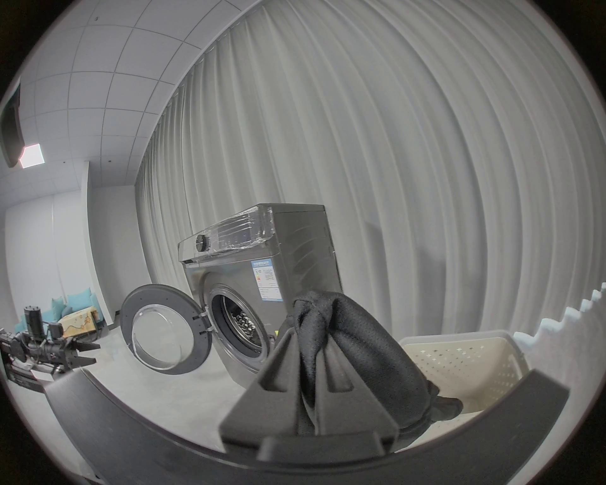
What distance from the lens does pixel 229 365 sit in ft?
2.252

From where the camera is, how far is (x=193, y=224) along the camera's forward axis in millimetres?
1299

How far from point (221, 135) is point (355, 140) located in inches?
37.69

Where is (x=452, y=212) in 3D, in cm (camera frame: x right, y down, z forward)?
(56.1, -11.2, 48.1)

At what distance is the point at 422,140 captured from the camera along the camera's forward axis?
467mm

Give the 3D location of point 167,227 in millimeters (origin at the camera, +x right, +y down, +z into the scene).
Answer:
(-1713, -184, 1686)

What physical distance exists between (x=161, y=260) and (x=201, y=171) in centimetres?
193.6

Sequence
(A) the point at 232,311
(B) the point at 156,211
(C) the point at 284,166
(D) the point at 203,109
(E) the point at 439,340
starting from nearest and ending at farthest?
1. (E) the point at 439,340
2. (A) the point at 232,311
3. (C) the point at 284,166
4. (D) the point at 203,109
5. (B) the point at 156,211

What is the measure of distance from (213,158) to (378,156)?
1137 millimetres

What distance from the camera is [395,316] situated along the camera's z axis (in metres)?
0.654

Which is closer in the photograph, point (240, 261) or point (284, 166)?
point (240, 261)

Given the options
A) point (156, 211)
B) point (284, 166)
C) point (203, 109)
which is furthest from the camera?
point (156, 211)

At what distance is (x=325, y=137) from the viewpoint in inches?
27.02

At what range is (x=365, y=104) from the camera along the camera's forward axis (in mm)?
559

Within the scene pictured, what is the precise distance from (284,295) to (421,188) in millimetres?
625

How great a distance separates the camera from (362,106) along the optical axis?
56.0 centimetres

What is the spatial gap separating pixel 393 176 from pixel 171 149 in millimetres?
2185

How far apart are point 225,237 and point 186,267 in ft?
1.311

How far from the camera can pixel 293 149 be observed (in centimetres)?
80.6

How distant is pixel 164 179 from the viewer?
5.171 ft

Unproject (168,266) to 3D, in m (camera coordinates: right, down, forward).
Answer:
(-1.971, 0.361, 1.936)

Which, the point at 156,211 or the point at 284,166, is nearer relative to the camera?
the point at 284,166

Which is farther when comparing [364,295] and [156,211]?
[156,211]
